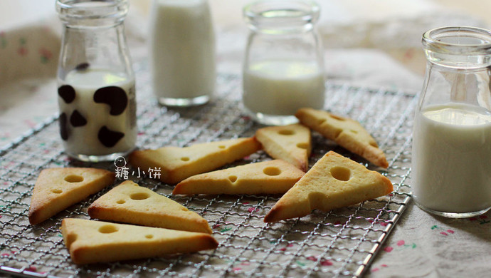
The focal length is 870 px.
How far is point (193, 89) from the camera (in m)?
0.719
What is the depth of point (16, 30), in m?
0.772
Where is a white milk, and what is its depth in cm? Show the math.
Location: (98, 113)
Endpoints: (93, 69), (103, 155)
Apparent span = √((103 − 93)² + (155 − 69)²) = 87 px
Physical span ≈ 6.0 cm
Depth = focal length × physical span / apparent span = 870 × 6.0 / 87 = 60.0 cm
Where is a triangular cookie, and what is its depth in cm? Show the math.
Location: (127, 241)
Endpoints: (64, 239), (218, 244)
Apparent span = √((218 − 64)² + (244 − 239)²) = 154 px
Physical span ≈ 8.8 cm
Depth = focal length × physical span / apparent span = 870 × 8.8 / 154 = 49.7 cm
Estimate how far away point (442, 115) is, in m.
0.526
